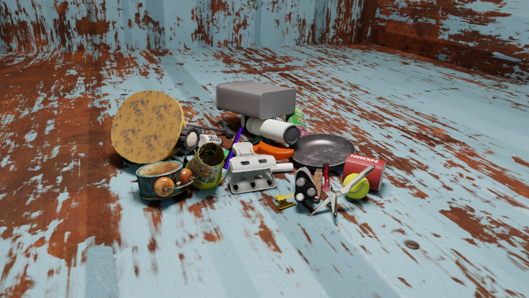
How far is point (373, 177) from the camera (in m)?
0.995
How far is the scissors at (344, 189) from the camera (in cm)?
92.8
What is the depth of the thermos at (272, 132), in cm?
125.0
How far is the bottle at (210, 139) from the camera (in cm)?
119.1
